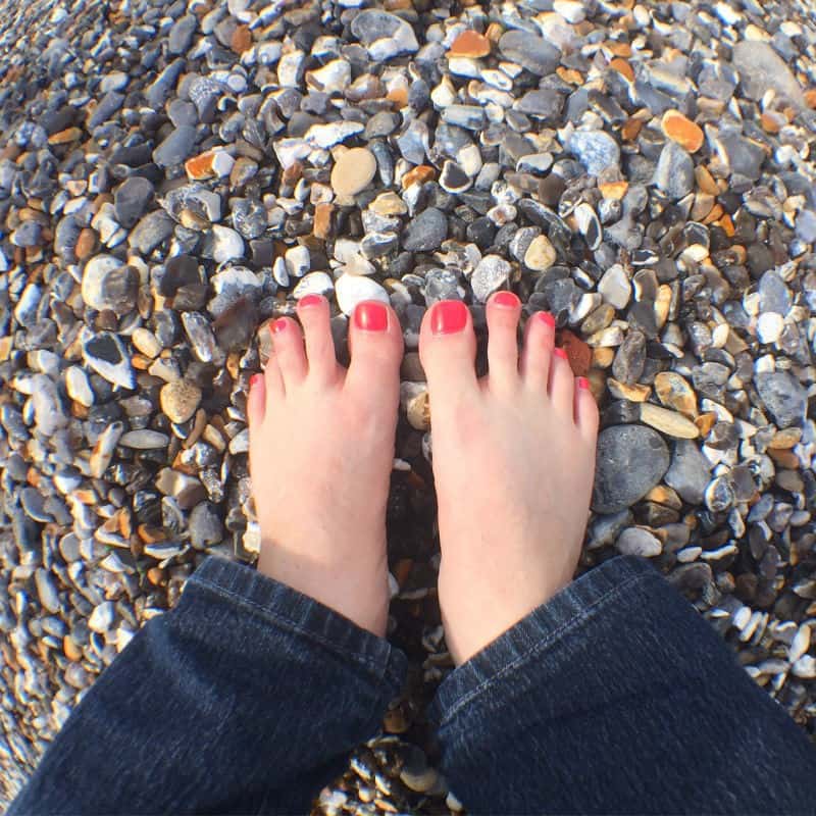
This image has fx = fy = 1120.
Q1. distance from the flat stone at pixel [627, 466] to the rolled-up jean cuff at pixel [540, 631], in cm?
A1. About 12.4 centimetres, straight-line.

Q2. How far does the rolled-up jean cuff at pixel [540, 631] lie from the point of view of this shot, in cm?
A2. About 61.7 centimetres from the camera.

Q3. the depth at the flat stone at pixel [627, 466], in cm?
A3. It's about 68.1 centimetres away.

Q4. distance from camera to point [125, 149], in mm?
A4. It's roughly 709 millimetres from the lens.

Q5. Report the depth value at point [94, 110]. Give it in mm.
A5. About 734 millimetres from the camera.

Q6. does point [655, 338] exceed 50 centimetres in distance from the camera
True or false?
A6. true

